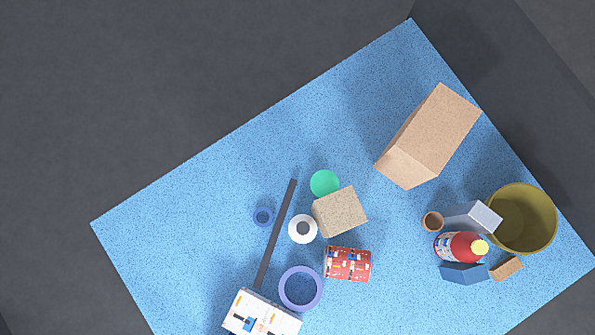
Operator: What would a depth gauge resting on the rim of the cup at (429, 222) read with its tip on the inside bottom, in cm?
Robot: 3.8
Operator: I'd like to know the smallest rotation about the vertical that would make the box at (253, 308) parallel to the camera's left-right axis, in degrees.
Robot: 27
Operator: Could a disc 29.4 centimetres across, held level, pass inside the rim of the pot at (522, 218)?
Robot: no
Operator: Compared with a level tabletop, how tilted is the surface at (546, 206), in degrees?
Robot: 82
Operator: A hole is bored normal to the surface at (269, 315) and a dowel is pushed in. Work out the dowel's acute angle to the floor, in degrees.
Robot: 90
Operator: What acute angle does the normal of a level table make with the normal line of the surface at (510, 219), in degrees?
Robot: 0
